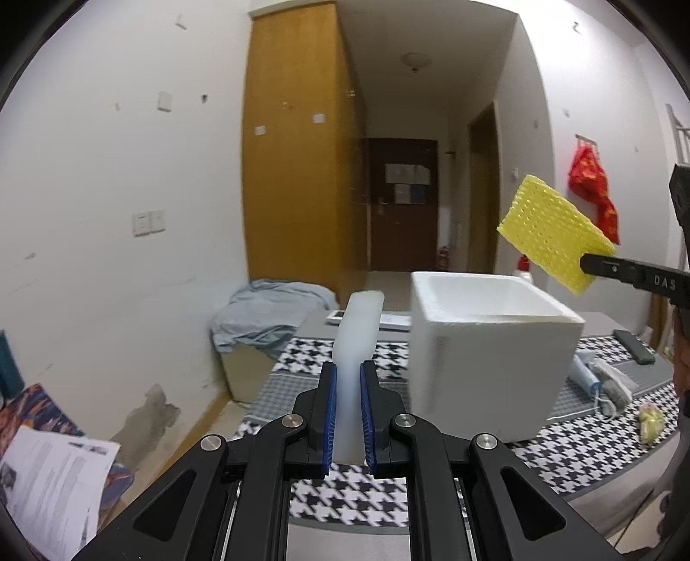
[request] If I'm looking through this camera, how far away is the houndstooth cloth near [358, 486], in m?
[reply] 0.221 meters.
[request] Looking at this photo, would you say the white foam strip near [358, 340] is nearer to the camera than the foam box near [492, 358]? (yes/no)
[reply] Yes.
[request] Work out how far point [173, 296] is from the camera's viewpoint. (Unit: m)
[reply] 0.950 meters.
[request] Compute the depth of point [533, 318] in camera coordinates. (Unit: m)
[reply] 0.199 meters.
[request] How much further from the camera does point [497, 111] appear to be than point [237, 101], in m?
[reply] 0.379 meters.
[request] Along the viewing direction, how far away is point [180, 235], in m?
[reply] 0.968 meters.
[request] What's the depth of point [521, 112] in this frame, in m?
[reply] 1.205 meters.
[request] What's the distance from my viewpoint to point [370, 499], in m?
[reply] 0.205 meters.
